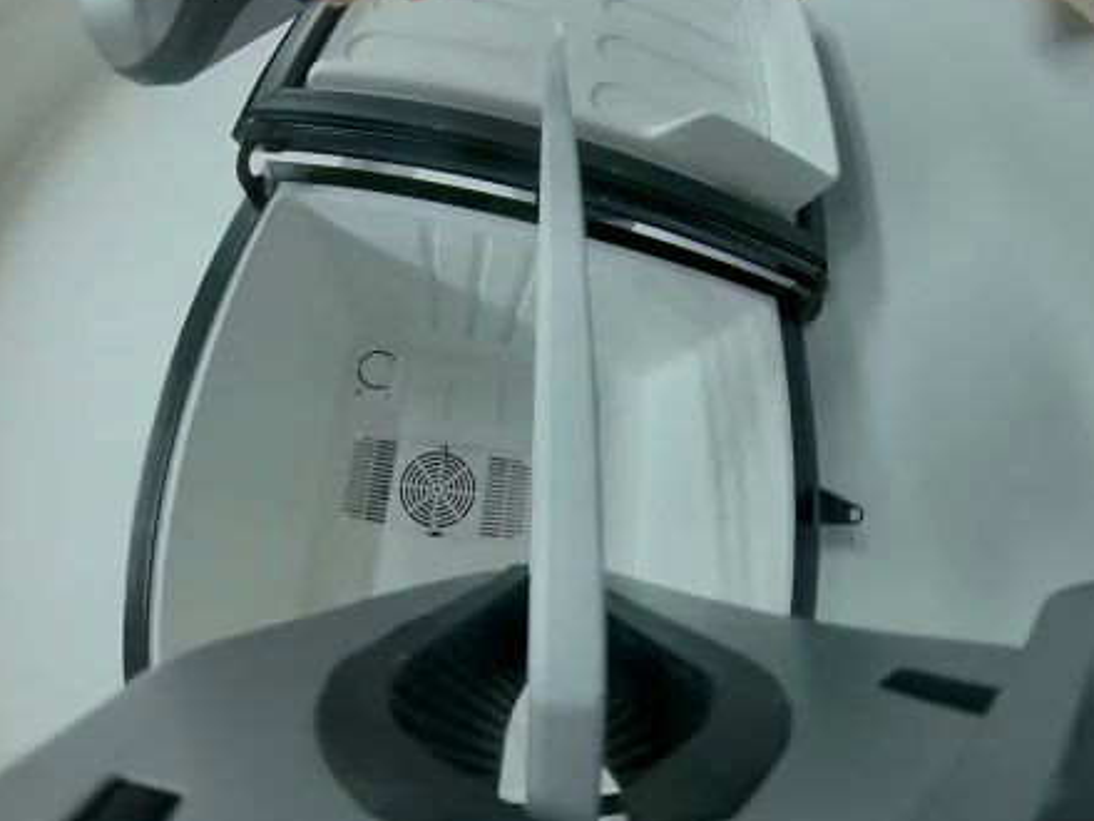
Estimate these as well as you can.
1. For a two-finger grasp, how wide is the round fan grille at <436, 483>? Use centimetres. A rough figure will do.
Looks like 8 centimetres.
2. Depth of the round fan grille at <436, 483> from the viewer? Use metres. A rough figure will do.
It's 0.39 metres away.
